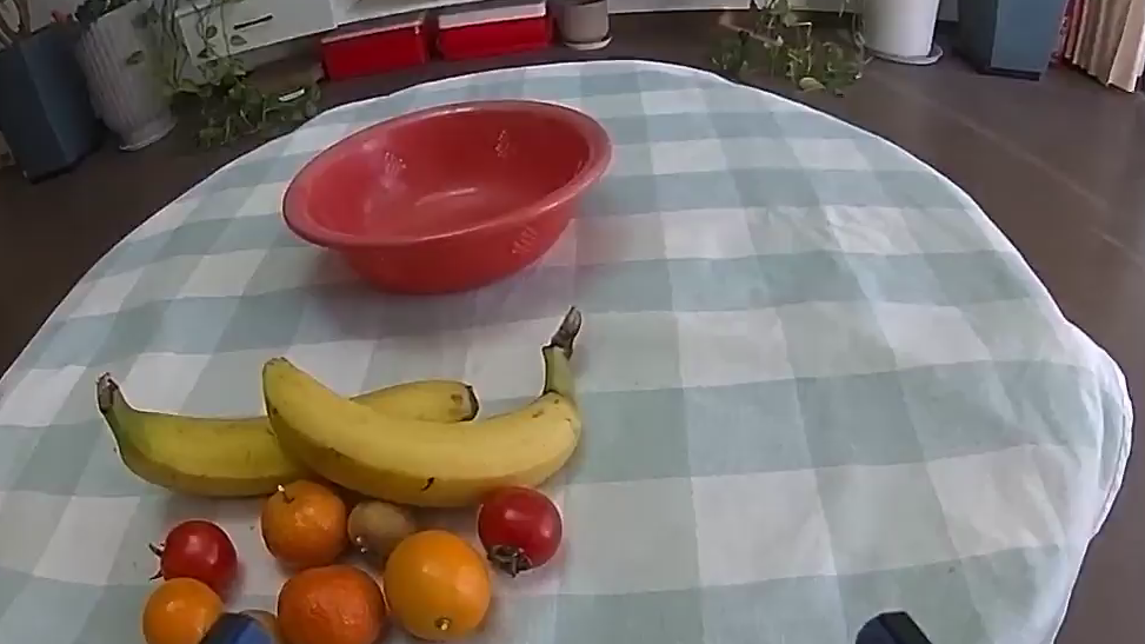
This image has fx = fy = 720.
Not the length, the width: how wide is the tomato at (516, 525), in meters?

That'd be about 0.031 m.

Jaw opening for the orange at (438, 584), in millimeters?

I'd estimate 38 mm.

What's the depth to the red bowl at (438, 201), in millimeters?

Roughly 476 mm.

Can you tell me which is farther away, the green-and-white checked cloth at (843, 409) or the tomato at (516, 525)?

The green-and-white checked cloth is deeper.

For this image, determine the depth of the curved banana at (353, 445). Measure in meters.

Approximately 0.263 m.

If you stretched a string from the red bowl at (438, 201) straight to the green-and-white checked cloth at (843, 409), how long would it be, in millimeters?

Around 305 mm.

